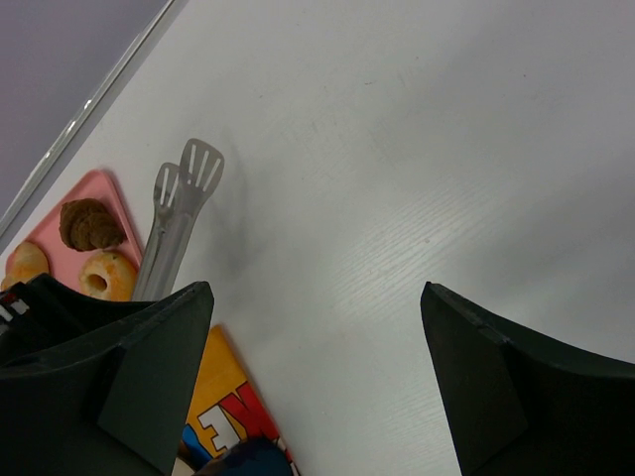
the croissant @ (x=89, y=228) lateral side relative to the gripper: left
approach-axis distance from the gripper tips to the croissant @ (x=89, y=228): 24.8cm
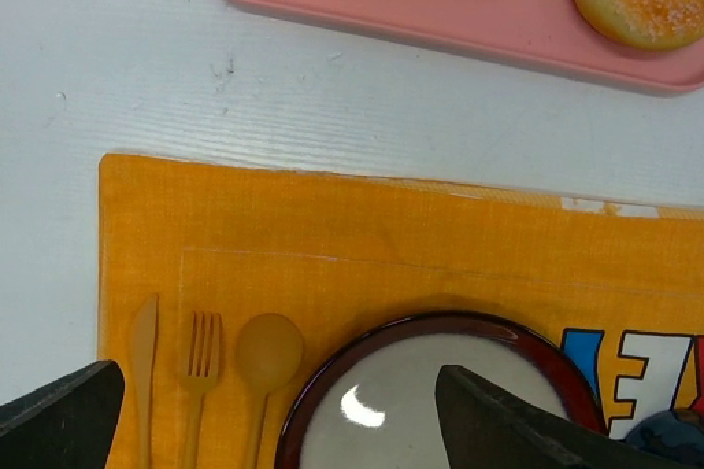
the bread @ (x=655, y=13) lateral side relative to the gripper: right
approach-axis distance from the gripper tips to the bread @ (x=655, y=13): 20.5cm
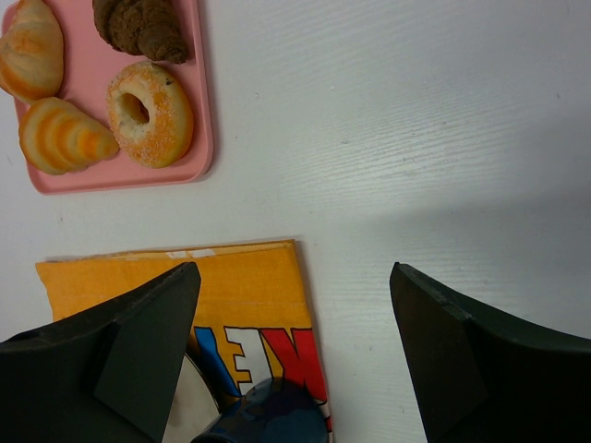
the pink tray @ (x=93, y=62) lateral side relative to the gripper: left
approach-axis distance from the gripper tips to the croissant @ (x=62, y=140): 21.5cm
